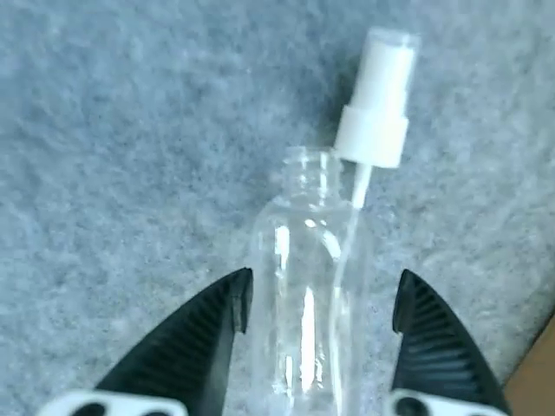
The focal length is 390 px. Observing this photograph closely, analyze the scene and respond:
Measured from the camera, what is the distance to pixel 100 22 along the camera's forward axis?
13.2 centimetres

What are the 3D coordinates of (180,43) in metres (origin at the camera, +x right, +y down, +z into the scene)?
(-0.037, -0.057, 0.136)

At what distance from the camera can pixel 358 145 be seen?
130 millimetres

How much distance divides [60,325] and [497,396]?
156 mm

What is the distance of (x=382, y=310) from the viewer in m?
0.170

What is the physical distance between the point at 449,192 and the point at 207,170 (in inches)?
3.84

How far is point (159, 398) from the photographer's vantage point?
79 mm

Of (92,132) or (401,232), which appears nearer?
(92,132)

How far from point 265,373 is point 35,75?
13.8 cm

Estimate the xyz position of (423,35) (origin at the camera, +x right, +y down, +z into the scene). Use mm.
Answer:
(50, -63, 144)

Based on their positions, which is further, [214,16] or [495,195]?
[495,195]

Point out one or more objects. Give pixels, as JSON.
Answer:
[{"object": "clear bottle", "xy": [304, 286]}]

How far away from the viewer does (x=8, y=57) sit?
5.17 inches

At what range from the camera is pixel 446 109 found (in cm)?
15.2

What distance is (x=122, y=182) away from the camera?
146mm

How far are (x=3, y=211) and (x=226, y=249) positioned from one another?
0.270 feet

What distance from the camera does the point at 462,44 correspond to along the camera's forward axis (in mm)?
146

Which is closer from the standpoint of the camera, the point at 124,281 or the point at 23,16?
the point at 23,16
